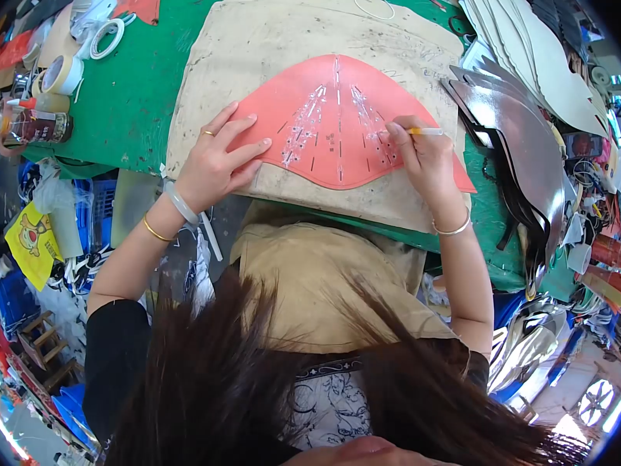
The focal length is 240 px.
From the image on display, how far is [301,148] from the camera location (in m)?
0.283

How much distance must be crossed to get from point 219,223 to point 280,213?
657mm

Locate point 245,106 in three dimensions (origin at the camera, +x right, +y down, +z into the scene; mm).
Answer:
(-80, -162, 264)

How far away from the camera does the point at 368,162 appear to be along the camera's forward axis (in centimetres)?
29.0

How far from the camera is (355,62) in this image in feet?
0.847

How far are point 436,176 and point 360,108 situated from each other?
134 mm

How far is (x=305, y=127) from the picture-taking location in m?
0.277

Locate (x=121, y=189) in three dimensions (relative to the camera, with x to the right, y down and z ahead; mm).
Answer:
(-709, -169, 678)

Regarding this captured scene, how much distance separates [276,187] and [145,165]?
0.217m

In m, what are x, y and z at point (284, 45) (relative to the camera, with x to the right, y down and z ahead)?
(-0.031, -0.253, 0.247)

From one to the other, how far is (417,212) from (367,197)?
0.078m

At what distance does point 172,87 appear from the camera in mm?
269

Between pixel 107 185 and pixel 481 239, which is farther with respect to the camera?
pixel 107 185

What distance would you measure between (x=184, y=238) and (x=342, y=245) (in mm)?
946

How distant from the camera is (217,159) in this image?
233 millimetres

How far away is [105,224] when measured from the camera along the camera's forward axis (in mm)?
679

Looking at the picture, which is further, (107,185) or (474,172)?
(107,185)

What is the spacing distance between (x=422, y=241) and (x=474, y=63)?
0.341m

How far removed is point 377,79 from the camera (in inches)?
10.39

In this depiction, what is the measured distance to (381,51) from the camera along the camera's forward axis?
25.5 cm
